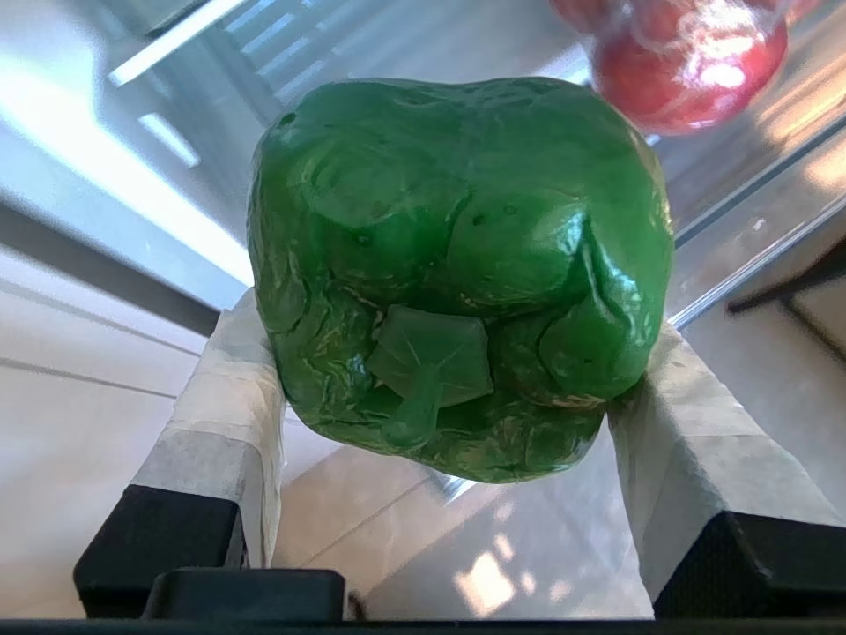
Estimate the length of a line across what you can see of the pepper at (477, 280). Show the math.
Actual size: about 6.4 cm
Edge pixels: (255, 282), (669, 279)
Apparent size = sqrt((669 - 255)^2 + (282 - 279)^2) = 414 px
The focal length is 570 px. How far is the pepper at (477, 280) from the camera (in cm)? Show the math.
Depth = focal length * actual size / apparent size = 570 * 6.4 / 414 = 8.8 cm
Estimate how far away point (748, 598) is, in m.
0.061
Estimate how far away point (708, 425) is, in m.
0.081
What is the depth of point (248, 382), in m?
0.090
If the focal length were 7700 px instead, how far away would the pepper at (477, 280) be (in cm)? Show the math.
Depth = focal length * actual size / apparent size = 7700 * 6.4 / 414 = 119.0 cm
